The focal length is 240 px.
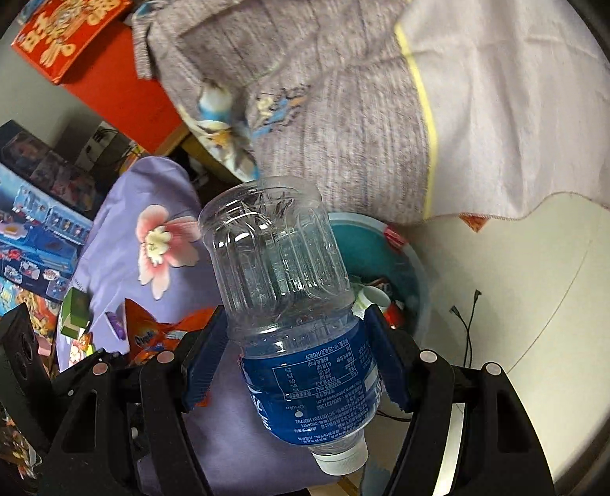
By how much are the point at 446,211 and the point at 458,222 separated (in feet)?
1.434

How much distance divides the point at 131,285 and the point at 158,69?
412 mm

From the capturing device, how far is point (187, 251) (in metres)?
0.316

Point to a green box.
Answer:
(75, 314)

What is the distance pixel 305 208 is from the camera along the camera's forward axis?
0.101m

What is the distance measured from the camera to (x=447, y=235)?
0.638m

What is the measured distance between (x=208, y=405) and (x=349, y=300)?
0.216 m

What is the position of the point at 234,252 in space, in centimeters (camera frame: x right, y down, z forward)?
(-2.8, 0.2, 9.2)

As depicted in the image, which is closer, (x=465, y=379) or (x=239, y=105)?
(x=465, y=379)

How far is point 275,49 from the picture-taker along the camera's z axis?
34.1 cm

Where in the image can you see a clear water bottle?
(286, 310)

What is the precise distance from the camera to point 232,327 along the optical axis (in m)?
0.096

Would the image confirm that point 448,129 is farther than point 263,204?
Yes

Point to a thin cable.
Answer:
(465, 321)

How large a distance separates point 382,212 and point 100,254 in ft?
2.069

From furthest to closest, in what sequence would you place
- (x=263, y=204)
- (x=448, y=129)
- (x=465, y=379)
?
(x=448, y=129) → (x=263, y=204) → (x=465, y=379)

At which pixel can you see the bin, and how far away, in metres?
(414, 278), 0.244 metres

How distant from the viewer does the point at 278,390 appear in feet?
0.269

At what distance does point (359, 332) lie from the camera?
0.311ft

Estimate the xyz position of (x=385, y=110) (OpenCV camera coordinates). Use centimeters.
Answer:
(10.3, -17.4, 26.0)

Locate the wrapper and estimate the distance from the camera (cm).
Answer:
[152, 333], 14.6 cm

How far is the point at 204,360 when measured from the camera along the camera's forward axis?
0.079 meters
